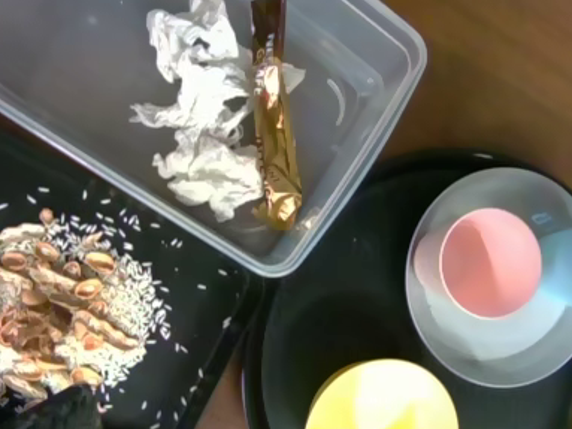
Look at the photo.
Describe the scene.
A clear plastic box holding crumpled white tissue and a gold wrapper sits at the top. At the lower left, a black tray holds what look like peanut shells and scattered rice-like grains. At the lower right, a round black tray holds a yellow item and a pale container with a pink cup inside, all on a brown wooden surface.
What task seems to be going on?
It looks like trash and other items are being sorted or cleared from a table.
How far is pixel (380,205) from where the picture was taken? Tell me briefly.
That's 40.2 cm.
How far off is pixel (41,15) from whoever took this picture? Tell me briefly.
37.7 cm from the camera.
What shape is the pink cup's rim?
Round, like a circle
Need depth of the gold wrapper at pixel (275,117) from the camera. Use a full sentence.
The camera is 35.4 cm from the gold wrapper at pixel (275,117).
Now find how far pixel (311,53) is from the gold wrapper at pixel (275,117). Tell me briefly.
~8.0 cm
